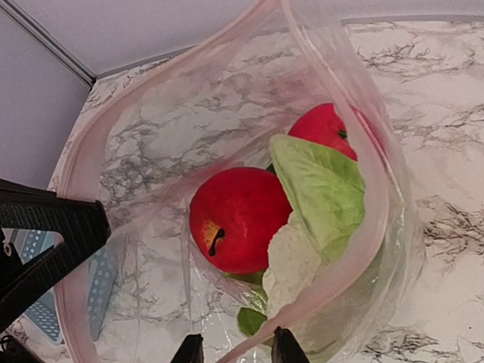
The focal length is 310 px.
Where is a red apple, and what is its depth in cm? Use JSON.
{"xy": [240, 207], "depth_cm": 19.6}
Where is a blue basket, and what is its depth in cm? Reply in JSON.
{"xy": [42, 314], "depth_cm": 44.1}
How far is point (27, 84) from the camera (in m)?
0.680
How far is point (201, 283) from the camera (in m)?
0.397
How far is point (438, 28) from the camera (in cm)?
38.8
